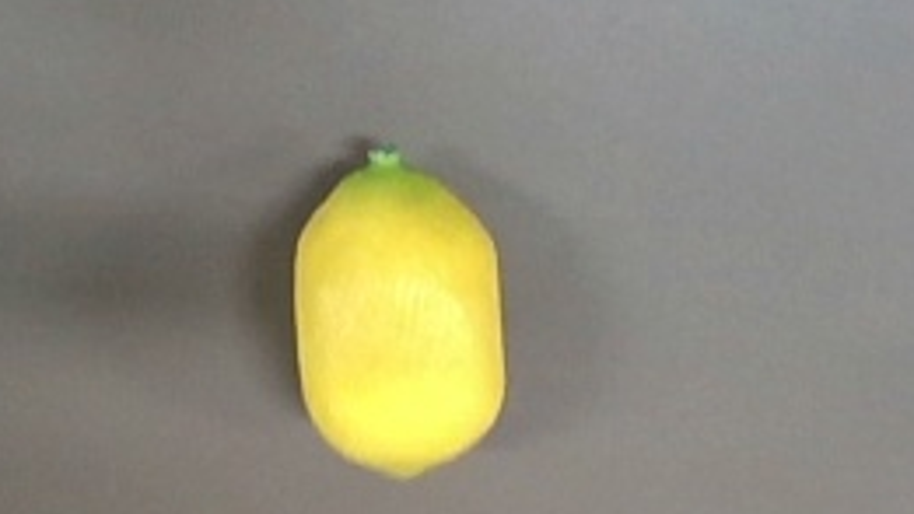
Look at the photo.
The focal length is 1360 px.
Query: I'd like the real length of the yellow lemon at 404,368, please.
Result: Approximately 8.8 centimetres.
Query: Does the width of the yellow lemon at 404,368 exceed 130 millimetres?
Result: No.
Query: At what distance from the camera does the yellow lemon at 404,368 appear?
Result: Approximately 34.8 centimetres.
